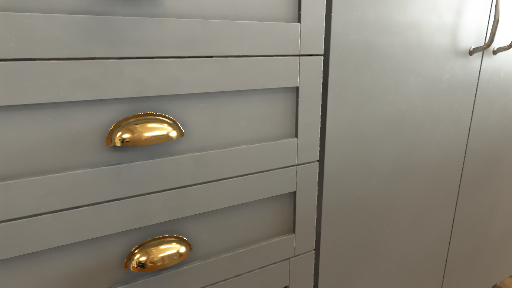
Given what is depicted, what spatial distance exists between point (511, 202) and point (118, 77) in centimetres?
115.6

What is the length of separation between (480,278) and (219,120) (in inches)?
40.97

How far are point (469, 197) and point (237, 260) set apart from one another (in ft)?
2.250

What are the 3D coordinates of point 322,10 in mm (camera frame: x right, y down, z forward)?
(108, -217, 516)

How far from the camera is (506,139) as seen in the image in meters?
0.878

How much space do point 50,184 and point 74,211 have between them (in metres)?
0.047

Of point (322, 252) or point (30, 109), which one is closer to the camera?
point (30, 109)

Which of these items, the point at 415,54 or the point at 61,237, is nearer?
the point at 61,237

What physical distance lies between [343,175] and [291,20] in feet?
1.013

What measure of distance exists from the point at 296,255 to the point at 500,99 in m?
0.669

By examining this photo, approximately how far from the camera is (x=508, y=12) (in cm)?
74.3

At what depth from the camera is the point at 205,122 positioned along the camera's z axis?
48.0 cm

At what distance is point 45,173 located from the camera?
0.401 metres

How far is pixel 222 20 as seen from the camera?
0.448 m

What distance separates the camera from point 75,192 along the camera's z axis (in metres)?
0.415

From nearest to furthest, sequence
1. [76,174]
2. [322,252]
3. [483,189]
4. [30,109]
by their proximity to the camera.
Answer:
1. [30,109]
2. [76,174]
3. [322,252]
4. [483,189]

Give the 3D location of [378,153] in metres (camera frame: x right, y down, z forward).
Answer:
(0.254, 0.020, 0.658)

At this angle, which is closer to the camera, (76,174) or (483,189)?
(76,174)

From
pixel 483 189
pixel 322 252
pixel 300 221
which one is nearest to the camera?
pixel 300 221

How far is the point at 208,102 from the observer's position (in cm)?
47.5

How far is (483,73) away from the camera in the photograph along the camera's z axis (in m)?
0.756

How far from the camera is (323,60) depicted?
0.560m

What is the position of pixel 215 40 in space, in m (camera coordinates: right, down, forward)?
(-0.057, -0.146, 0.450)
